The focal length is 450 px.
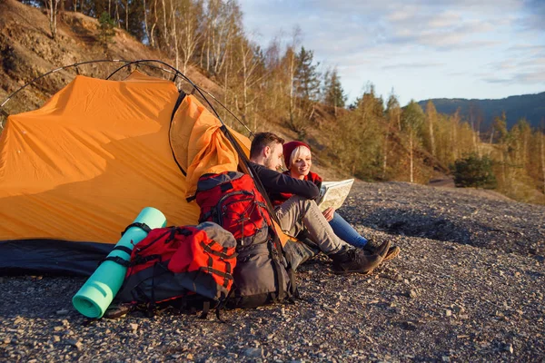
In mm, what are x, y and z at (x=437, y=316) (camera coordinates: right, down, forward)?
(1477, 1208, 4051)

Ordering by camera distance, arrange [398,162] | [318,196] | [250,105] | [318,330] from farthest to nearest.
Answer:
[398,162], [250,105], [318,196], [318,330]

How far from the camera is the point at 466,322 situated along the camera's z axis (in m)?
3.95

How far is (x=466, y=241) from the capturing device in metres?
8.05

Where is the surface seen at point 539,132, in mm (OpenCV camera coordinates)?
(35663, -6622, 60500)

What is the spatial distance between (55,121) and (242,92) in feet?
85.0

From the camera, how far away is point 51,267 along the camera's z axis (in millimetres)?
4828

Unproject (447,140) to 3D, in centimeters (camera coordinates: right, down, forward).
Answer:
(2129, -503, 5506)

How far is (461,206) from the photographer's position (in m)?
11.4

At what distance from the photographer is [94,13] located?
122 ft

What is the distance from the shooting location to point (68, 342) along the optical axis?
3.27 meters

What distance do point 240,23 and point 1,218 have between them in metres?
32.5

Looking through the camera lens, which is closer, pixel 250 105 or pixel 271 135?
pixel 271 135

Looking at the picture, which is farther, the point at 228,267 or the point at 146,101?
the point at 146,101

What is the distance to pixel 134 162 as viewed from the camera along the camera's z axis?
5230 millimetres

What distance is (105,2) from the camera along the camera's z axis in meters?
37.1

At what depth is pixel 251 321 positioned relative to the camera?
3746 mm

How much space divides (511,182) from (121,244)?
33.3 m

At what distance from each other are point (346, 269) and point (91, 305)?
262cm

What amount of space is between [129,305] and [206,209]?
1.17m

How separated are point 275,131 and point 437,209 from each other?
26.4 m

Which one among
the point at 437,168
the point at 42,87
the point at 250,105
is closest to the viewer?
the point at 42,87

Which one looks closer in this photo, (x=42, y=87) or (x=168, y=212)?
(x=168, y=212)
